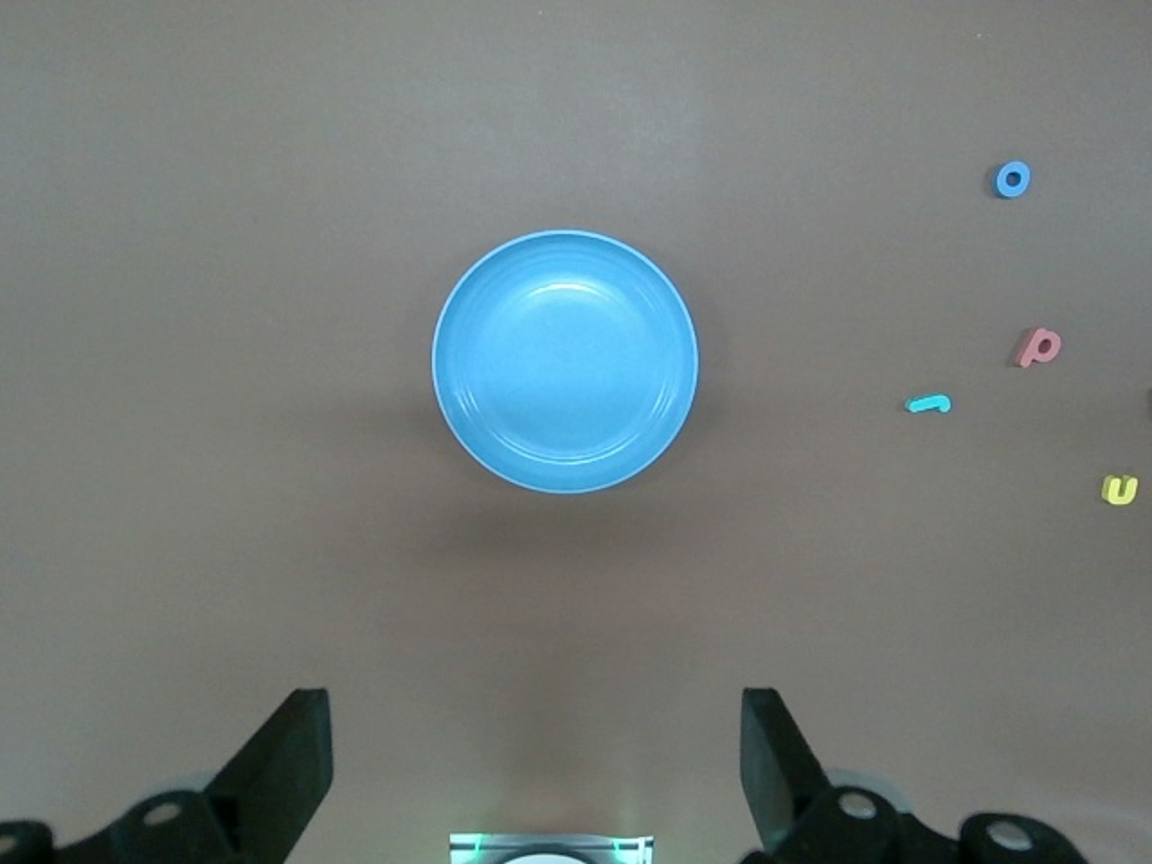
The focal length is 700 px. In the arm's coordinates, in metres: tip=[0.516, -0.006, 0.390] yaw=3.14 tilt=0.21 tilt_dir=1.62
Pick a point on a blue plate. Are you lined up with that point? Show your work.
Blue plate: at (566, 360)
Going straight down, the gripper lands at: (561, 373)
Gap right in the image ≈ 0.004 m
Gap up in the image ≈ 0.010 m
Image right, in the arm's axes = (cos(yaw), sin(yaw)) = (cos(3.14), sin(3.14)) = (-1.000, 0.002)
Image up, in the arm's axes = (-sin(yaw), cos(yaw)) = (-0.002, -1.000)
Move = gap right * image right + gap up * image up = 0.004 * (-1.000, 0.002) + 0.010 * (-0.002, -1.000) = (-0.004, -0.010) m
New position = tip + move = (0.516, -0.006) + (-0.004, -0.010) = (0.512, -0.016) m
Distance to move = sqrt((-0.004)^2 + (-0.010)^2) = 0.011 m
Lined up (within 0.02 m)? 0.011 < 0.02, so yes
